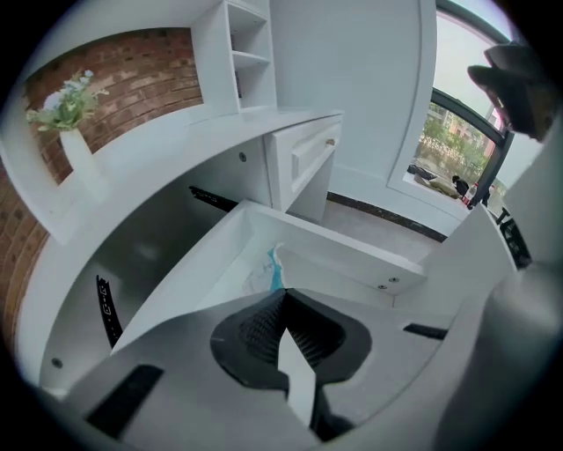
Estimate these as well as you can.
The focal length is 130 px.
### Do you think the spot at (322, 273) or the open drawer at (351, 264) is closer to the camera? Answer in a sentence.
The closer one is the open drawer at (351, 264).

